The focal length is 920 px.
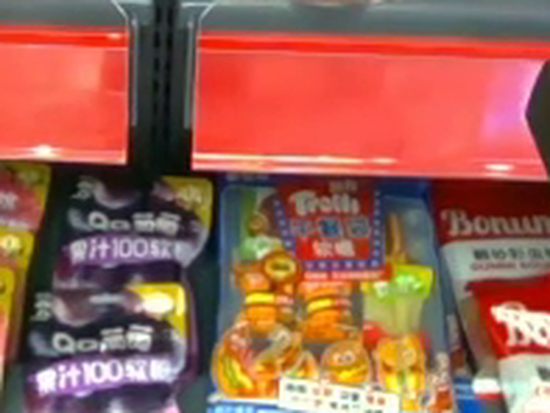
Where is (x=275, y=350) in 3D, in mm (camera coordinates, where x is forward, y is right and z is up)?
(607, -3, -92)

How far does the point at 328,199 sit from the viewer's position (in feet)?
2.289

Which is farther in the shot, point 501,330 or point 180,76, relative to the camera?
point 501,330

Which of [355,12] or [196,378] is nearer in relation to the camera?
[355,12]

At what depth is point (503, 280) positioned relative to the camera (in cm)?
67.3

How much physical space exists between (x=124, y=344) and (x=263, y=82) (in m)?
0.396

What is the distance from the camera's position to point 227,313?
2.053 feet

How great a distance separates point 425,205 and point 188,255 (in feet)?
0.614

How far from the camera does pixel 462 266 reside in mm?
685

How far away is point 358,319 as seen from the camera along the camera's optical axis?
635 millimetres

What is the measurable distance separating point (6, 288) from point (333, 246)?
0.233 meters

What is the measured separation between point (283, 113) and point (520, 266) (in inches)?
18.24

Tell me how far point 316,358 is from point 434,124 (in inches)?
14.54

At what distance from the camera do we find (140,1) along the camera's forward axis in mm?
249

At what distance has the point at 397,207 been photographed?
71.0 cm

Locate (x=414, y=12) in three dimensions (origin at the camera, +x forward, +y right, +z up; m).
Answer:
(0.254, 0.037, 0.053)

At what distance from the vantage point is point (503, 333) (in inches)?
25.23

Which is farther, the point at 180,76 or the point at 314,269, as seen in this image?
the point at 314,269

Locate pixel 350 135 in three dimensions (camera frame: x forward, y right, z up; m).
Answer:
(0.260, 0.020, 0.020)

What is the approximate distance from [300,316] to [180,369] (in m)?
0.088

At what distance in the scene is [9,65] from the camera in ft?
0.791
